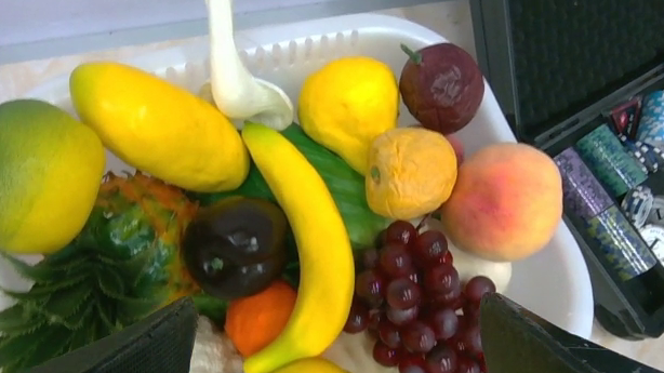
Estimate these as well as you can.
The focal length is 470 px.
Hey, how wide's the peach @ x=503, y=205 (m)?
0.069 m
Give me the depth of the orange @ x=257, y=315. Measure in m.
0.299 m
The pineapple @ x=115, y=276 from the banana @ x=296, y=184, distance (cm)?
11.4 cm
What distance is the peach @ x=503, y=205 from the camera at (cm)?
28.0 cm
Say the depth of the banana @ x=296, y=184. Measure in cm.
28.2 cm
